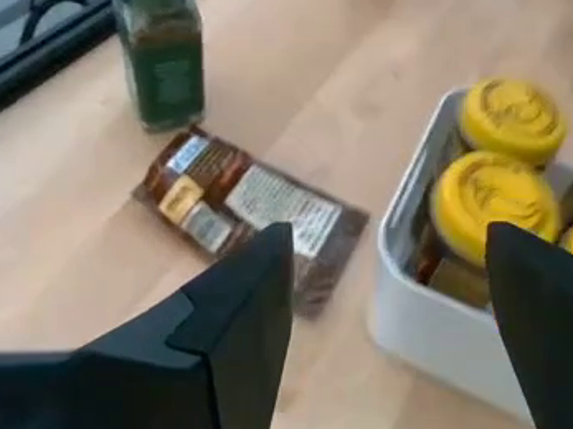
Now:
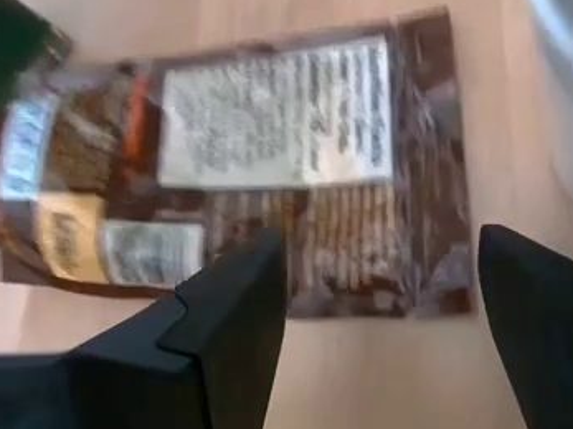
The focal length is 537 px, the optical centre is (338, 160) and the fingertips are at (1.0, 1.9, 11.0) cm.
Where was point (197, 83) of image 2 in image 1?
[261, 175]
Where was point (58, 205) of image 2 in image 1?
[187, 183]
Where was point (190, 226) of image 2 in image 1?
[227, 226]
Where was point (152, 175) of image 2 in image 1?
[224, 196]
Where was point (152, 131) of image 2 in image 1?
[234, 181]
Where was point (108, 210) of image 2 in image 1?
[202, 197]
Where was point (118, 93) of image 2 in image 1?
[231, 157]
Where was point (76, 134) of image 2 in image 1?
[208, 161]
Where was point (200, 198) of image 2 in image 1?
[236, 218]
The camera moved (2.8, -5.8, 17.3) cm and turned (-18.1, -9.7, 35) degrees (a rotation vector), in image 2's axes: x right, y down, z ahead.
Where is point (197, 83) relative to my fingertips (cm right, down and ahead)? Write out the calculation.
Match in image 1: (261, 175)
Lens distortion: small
Without the rotation = (261, 175) rotated by (18.1, 9.7, -35) degrees = (318, 28)
Shift in x = 318 − 197 = 121 px
Pixels from centre = 318 − 338 = -20 px
Depth = (focal length × move right − pixels from centre × move ahead) / shift = (537 × 2.8 − (-20) × 17.3) / 121 = (1503.6 − (-346)) / 121 = 1849.6 / 121 = 15.3 cm
Right of the camera = (x − centre x) × depth / focal length = (197 − 338) × 15.3 / 537 = -4.0 cm
Down from the camera = (y − centre y) × depth / focal length = (83 − 160) × 15.3 / 537 = -2.2 cm
Offset = (right, down, depth) − fingertips = (-4.0, -2.2, 15.3) − (1.0, 1.9, 11.0) = (-5.0, -4.1, 4.3) cm
If I closed now, would that point be between the fingertips? no
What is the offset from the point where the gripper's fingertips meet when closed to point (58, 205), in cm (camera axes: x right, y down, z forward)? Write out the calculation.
Match in image 1: (187, 183)
Lens distortion: small
Without the rotation = (187, 183) rotated by (18.1, 9.7, -35) degrees = (265, 78)
Shift in x = 265 − 58 = 207 px
Pixels from centre = 265 − 338 = -73 px
Depth = (focal length × move right − pixels from centre × move ahead) / shift = (537 × 2.8 − (-73) × 17.3) / 207 = (1503.6 − (-1262.9)) / 207 = 2766.5 / 207 = 13.4 cm
Right of the camera = (x − centre x) × depth / focal length = (58 − 338) × 13.4 / 537 = -7.0 cm
Down from the camera = (y − centre y) × depth / focal length = (205 − 160) × 13.4 / 537 = 1.1 cm
Offset = (right, down, depth) − fingertips = (-7.0, 1.1, 13.4) − (1.0, 1.9, 11.0) = (-8.0, -0.8, 2.4) cm
If I closed now, would that point be between the fingertips? no
